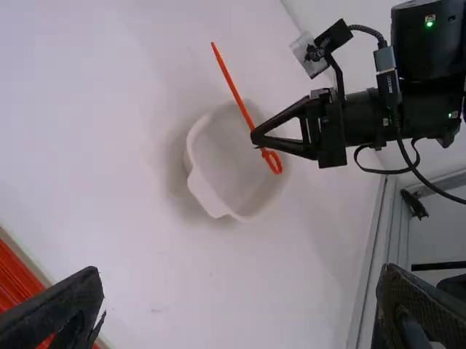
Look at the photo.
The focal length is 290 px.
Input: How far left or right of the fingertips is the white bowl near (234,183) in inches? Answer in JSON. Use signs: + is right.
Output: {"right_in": -0.3}
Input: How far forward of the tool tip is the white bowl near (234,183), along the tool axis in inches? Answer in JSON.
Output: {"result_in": 11.4}
